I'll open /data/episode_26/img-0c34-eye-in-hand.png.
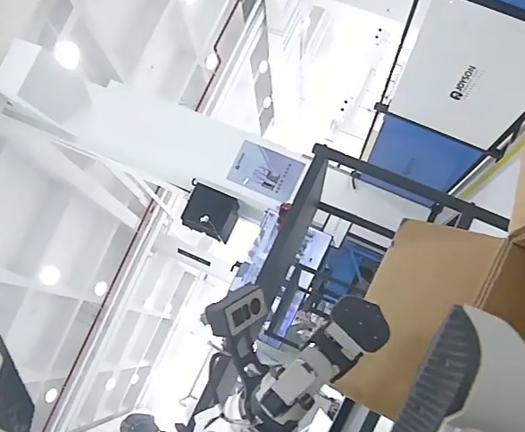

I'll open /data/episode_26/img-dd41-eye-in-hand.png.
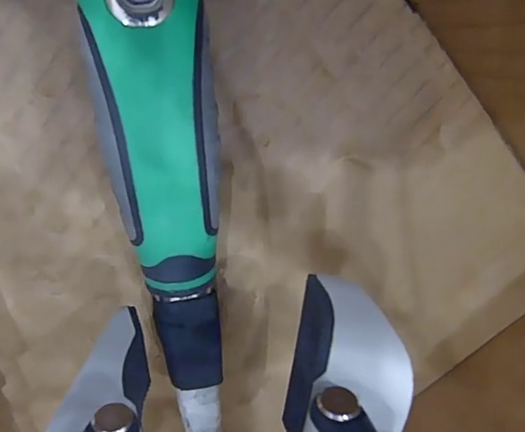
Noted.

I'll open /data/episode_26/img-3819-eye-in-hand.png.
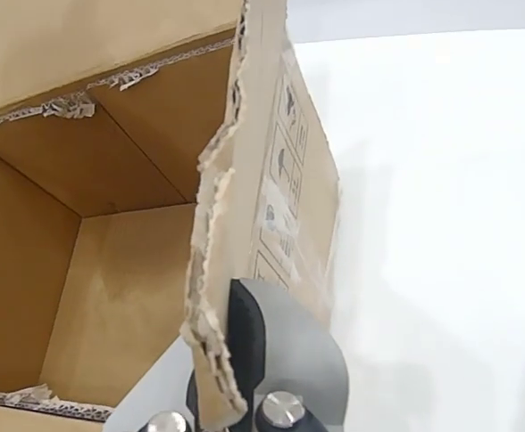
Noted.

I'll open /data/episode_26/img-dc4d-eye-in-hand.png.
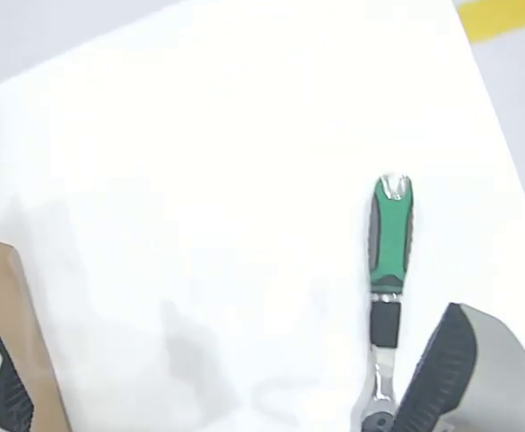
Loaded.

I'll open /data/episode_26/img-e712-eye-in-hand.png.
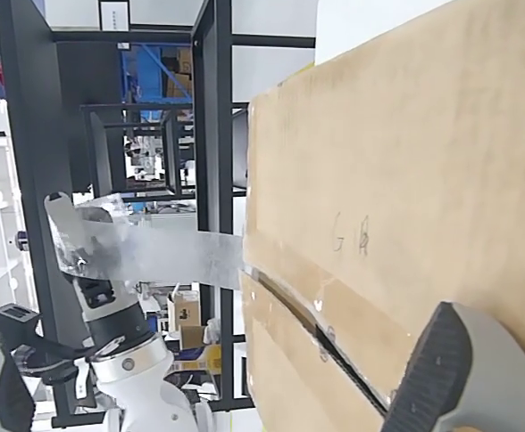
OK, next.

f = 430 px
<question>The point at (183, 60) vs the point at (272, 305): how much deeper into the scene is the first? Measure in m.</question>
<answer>3.231</answer>
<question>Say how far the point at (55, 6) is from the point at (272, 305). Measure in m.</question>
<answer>3.671</answer>
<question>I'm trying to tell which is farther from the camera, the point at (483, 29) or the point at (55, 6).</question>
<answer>point at (55, 6)</answer>
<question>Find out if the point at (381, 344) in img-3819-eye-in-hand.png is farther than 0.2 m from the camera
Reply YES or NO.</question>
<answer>YES</answer>
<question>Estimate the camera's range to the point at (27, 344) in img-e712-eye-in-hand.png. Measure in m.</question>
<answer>0.373</answer>
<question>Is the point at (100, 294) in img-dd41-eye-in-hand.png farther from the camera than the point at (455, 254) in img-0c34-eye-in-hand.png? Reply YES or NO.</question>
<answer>NO</answer>
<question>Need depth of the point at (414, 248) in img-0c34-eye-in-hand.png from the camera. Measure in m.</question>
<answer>0.514</answer>
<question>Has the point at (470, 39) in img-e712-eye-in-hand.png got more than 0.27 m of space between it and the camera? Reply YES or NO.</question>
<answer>NO</answer>
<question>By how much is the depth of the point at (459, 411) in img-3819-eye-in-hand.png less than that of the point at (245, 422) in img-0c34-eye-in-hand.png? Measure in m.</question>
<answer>0.138</answer>
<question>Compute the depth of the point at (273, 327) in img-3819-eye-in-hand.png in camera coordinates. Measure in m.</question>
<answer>0.091</answer>
